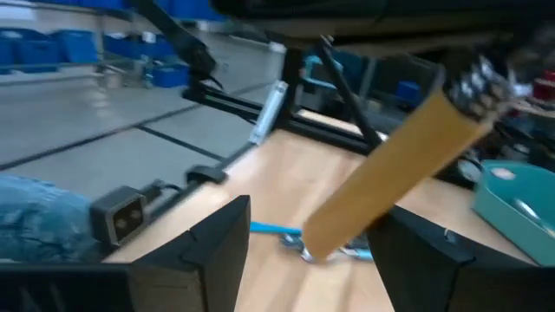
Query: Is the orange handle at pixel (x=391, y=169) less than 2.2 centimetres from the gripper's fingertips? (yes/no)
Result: No
